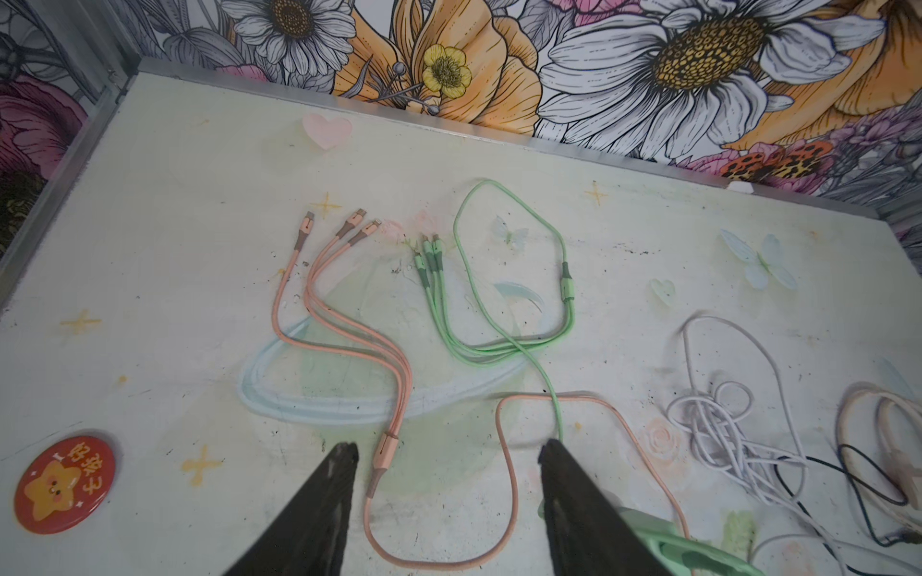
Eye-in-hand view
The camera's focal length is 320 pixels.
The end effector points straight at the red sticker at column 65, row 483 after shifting 9.3 inches left and 4.3 inches down.
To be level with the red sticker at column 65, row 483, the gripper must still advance 2.7 inches.
